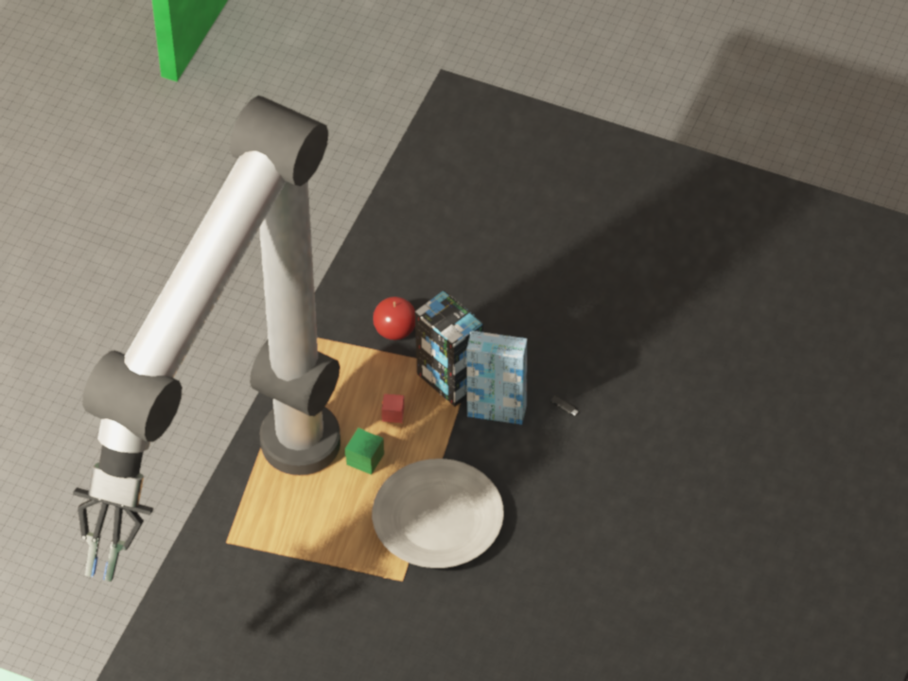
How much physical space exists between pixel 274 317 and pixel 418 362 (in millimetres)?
417

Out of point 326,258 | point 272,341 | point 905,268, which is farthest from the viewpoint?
point 326,258

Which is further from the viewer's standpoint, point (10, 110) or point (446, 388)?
point (10, 110)

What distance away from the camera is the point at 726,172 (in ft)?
18.791

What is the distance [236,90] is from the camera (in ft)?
22.125

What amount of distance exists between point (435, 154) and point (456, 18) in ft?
3.746

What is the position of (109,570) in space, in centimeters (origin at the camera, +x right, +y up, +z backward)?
(-48.8, -32.6, -488.5)

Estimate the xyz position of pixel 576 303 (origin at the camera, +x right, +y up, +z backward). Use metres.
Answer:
(0.198, 0.060, -5.567)

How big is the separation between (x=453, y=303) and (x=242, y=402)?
3.356 feet

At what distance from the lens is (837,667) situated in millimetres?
5152

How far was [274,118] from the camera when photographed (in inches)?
188.52

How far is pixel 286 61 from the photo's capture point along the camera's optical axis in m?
6.788

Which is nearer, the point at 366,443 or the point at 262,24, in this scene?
the point at 366,443

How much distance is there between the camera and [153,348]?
4775 millimetres

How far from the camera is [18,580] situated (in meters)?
6.066

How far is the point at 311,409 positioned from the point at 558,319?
517mm

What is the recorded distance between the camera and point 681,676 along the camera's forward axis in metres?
5.145
